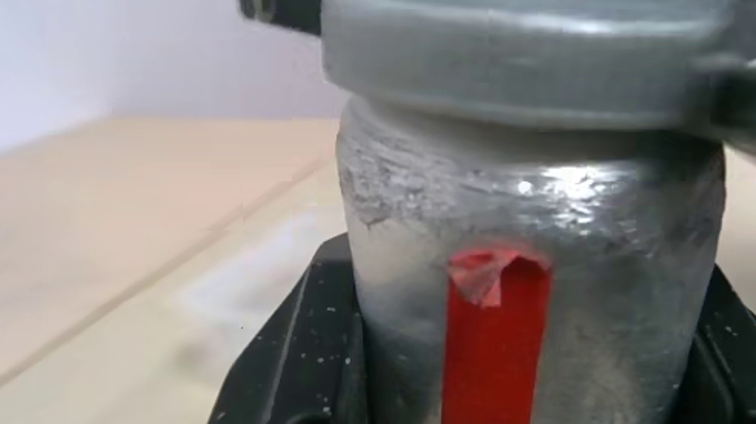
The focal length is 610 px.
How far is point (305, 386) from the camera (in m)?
0.061
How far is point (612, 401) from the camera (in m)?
0.063
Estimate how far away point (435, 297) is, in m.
0.060
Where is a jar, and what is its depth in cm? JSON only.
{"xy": [533, 300], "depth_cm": 5.6}
